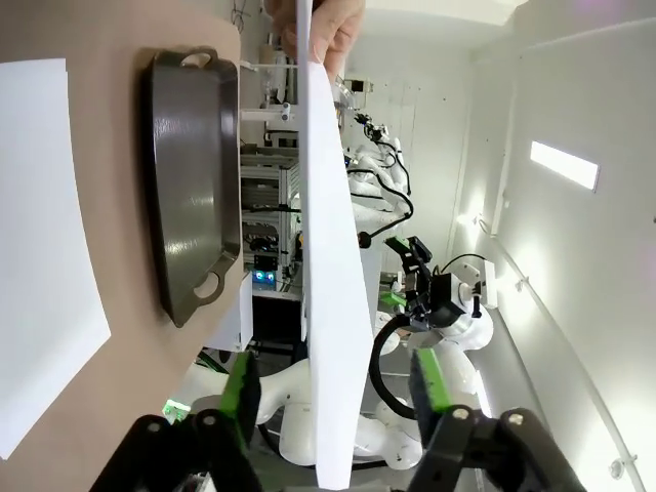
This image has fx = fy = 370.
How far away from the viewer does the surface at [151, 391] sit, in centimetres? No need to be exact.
The surface at [151, 391] sits about 49cm away.
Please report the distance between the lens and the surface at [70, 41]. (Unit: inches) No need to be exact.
Looks like 10in.
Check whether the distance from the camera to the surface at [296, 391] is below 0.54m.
no
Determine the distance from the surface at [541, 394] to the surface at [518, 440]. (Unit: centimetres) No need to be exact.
roughly 302cm
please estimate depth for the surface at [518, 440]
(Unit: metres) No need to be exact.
Close to 0.08m.
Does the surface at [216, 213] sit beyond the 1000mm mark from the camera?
no
